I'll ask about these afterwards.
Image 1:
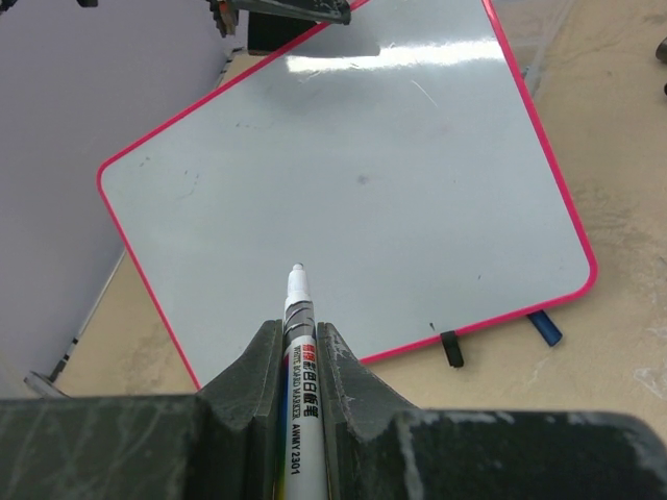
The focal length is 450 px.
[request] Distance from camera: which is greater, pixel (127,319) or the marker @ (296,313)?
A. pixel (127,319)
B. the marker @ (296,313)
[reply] A. pixel (127,319)
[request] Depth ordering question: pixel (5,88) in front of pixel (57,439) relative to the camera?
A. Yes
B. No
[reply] B. No
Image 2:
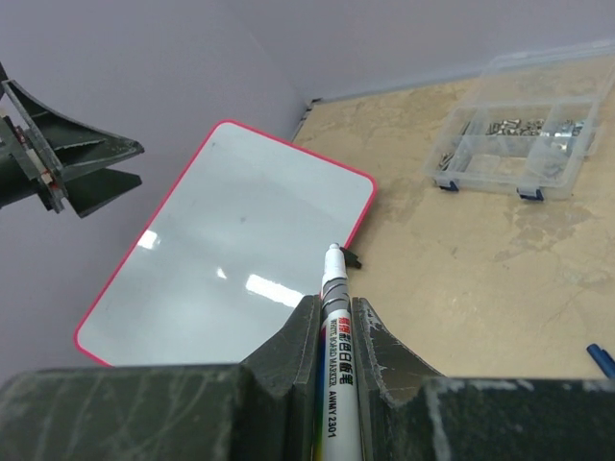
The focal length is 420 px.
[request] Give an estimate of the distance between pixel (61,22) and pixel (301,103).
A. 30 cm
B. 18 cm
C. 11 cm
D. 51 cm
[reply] D. 51 cm
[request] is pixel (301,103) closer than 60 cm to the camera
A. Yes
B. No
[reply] B. No
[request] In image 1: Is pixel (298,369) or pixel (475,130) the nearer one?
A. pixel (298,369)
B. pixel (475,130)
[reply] A. pixel (298,369)
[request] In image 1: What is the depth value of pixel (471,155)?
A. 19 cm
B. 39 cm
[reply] B. 39 cm
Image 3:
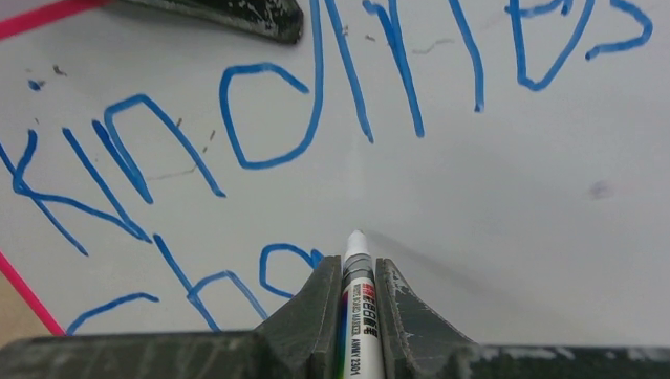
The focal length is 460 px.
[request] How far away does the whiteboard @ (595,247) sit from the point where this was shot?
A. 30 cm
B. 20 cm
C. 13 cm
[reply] B. 20 cm
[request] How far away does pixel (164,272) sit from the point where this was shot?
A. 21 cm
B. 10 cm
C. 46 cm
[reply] A. 21 cm
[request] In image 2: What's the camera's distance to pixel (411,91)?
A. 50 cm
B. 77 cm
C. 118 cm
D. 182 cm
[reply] B. 77 cm
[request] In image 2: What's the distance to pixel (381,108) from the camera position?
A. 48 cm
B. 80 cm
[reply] B. 80 cm
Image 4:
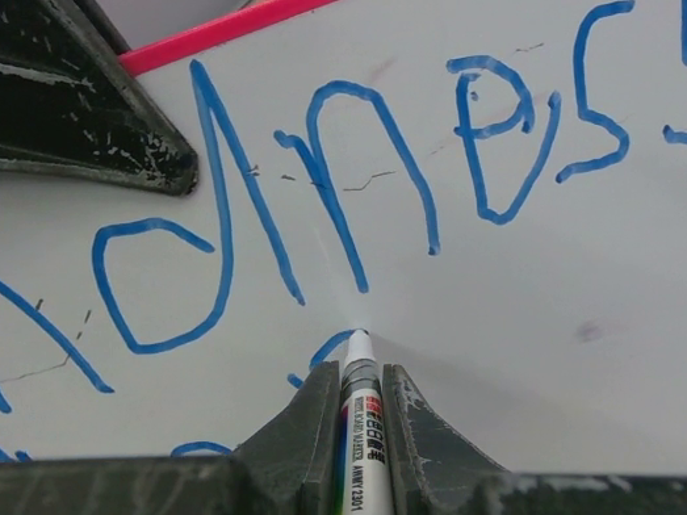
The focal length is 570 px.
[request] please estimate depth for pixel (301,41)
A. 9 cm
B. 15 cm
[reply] B. 15 cm
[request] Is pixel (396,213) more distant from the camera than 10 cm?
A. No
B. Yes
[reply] B. Yes
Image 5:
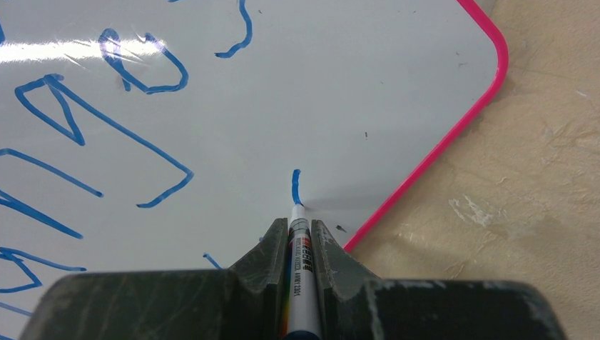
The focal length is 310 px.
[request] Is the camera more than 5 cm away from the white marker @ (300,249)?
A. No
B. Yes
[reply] B. Yes
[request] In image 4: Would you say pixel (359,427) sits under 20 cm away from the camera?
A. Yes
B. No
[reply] A. Yes
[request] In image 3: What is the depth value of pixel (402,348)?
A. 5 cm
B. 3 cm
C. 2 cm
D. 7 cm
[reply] D. 7 cm
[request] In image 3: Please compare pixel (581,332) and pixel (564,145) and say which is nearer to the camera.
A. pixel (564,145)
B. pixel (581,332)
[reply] A. pixel (564,145)
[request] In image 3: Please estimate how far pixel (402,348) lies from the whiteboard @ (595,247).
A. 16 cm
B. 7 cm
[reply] A. 16 cm
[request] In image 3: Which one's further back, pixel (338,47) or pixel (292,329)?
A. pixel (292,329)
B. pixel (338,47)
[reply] B. pixel (338,47)
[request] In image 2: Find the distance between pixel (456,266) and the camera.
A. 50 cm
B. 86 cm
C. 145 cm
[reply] A. 50 cm
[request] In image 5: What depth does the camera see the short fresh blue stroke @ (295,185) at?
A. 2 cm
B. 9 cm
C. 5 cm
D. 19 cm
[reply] D. 19 cm
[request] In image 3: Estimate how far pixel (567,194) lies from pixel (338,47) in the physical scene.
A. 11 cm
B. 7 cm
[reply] A. 11 cm
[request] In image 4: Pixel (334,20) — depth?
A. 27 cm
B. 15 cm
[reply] B. 15 cm
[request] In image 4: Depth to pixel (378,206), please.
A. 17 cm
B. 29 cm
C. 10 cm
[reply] A. 17 cm
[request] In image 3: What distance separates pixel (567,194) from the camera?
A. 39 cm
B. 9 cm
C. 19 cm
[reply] C. 19 cm
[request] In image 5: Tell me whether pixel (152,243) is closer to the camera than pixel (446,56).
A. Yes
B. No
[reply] B. No
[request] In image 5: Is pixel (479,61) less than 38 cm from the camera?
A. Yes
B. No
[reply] A. Yes
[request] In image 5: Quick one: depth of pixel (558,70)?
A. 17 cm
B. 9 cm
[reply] A. 17 cm
